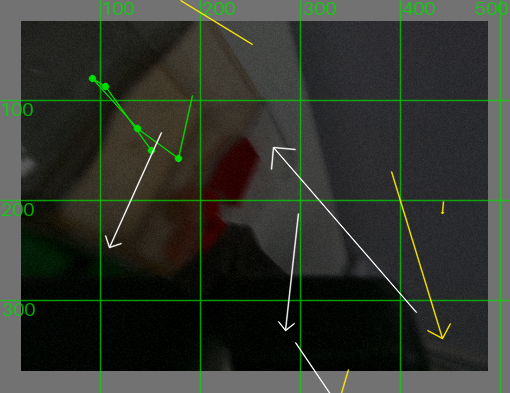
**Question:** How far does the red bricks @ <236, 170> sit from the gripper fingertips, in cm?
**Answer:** 13.8 centimetres

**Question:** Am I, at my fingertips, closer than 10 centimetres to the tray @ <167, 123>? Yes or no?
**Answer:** no

